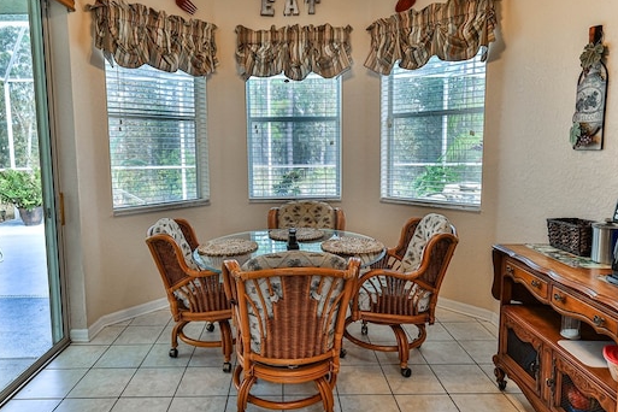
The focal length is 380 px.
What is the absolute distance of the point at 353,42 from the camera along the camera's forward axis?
3445mm

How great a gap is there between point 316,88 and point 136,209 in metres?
1.96

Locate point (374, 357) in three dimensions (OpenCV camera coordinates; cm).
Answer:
(43, 102, 263)

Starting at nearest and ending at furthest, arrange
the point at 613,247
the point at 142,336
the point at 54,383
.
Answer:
the point at 613,247, the point at 54,383, the point at 142,336

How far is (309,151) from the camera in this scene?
365 cm

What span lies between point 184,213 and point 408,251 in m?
1.96

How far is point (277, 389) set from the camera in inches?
87.5

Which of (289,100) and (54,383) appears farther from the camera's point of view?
(289,100)

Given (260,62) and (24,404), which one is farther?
(260,62)

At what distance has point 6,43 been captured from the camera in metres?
2.12

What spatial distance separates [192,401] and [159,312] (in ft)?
4.43

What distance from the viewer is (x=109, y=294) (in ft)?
9.71

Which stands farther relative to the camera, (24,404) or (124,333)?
(124,333)

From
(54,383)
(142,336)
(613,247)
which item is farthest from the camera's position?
(142,336)

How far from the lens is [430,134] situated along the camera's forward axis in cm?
334

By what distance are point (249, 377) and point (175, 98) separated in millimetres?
2465

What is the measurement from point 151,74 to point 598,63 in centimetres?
307

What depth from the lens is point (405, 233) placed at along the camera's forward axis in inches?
112

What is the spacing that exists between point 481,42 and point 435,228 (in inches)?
56.5

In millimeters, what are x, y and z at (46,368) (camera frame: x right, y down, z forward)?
(-1705, 1049, 2370)

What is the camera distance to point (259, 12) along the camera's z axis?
11.1 feet

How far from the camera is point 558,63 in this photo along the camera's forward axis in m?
2.42

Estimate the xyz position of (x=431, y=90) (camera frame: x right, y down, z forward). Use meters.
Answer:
(1.04, -0.99, 3.29)
